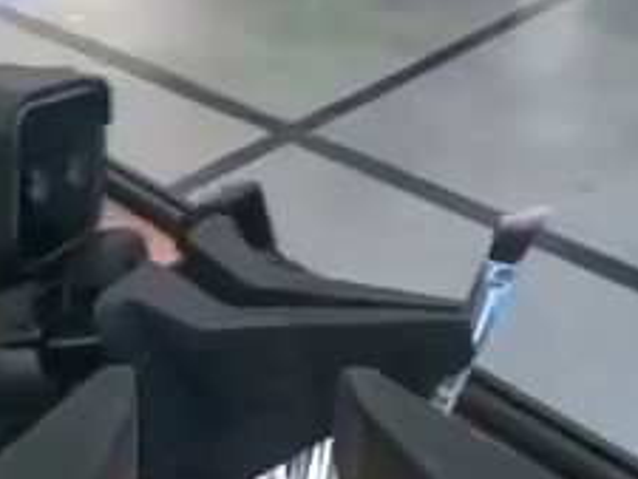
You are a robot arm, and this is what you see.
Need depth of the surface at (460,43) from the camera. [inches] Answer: approximately 112.3 in
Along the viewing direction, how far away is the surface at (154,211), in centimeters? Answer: approximately 61.3 cm
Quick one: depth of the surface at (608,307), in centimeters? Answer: approximately 185.0 cm
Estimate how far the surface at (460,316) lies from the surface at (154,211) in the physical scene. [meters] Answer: approximately 0.437 m
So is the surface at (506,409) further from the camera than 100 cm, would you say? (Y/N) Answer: N
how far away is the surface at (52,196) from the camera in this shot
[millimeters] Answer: approximately 227 mm
